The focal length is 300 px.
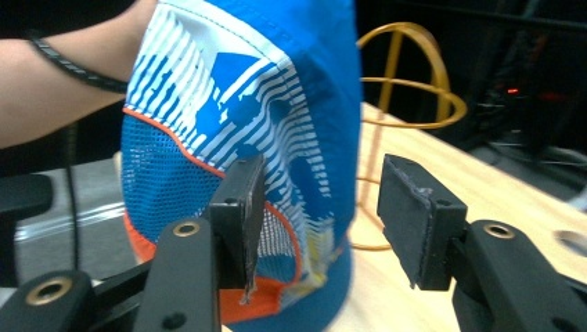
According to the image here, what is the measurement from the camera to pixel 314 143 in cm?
13.4

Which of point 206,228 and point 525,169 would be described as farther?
point 525,169

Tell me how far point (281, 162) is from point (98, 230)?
4.582 ft

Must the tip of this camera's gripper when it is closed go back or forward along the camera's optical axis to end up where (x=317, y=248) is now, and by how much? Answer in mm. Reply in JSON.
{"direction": "forward", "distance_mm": 39}

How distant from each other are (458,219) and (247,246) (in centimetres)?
5.2

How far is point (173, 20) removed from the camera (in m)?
0.116

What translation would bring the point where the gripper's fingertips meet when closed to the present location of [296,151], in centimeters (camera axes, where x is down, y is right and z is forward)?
(-1.3, -0.7, 2.1)

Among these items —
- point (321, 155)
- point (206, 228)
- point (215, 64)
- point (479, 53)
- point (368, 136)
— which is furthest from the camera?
point (479, 53)

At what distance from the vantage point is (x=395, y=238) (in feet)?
0.310

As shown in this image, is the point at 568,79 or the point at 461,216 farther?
the point at 568,79

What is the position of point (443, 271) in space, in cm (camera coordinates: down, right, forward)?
(2.8, 3.9, 7.8)

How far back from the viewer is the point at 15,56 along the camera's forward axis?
228mm

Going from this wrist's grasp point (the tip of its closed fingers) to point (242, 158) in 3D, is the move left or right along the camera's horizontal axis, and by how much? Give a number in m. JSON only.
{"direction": "left", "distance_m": 0.029}

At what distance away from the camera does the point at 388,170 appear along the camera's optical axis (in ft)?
0.329

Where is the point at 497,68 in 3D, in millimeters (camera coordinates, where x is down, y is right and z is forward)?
(-572, 1204, 1755)

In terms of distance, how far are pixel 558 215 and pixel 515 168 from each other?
4.829 ft

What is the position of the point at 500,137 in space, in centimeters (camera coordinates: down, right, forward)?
(-18.3, 135.4, 194.9)

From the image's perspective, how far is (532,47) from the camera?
5.440 ft

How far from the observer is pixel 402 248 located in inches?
3.52

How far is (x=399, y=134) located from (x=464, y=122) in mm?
1131

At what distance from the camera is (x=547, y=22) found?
92.4 cm

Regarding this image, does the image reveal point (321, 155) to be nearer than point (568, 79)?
Yes

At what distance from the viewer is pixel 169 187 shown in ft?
0.431

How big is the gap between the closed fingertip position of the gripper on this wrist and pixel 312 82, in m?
0.042

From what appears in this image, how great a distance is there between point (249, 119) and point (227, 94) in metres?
0.013

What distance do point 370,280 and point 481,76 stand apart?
1388 millimetres

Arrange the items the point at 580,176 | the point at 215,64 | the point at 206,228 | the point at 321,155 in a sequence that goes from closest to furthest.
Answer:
1. the point at 206,228
2. the point at 215,64
3. the point at 321,155
4. the point at 580,176
